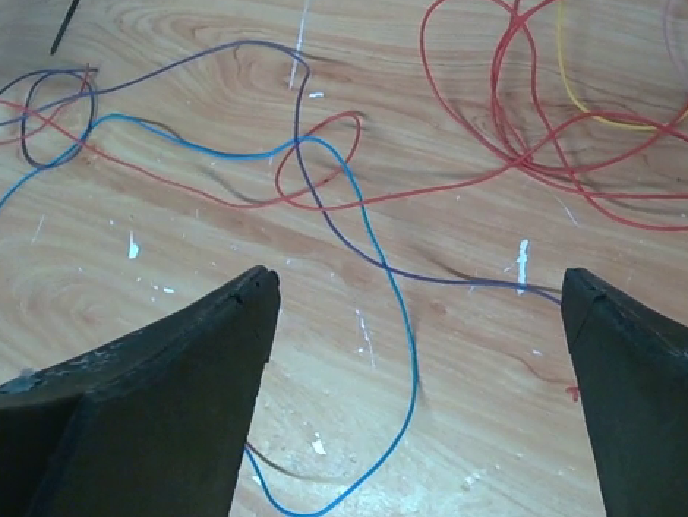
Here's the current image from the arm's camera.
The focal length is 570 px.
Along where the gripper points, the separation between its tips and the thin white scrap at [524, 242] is 0.085 m.
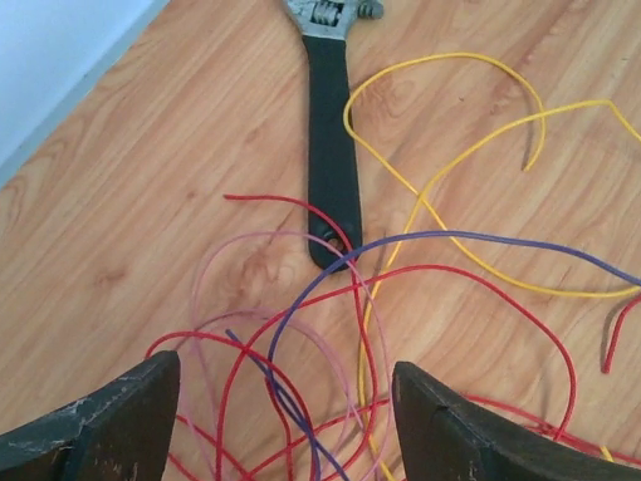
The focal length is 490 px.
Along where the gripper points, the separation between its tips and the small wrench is 0.204 m.
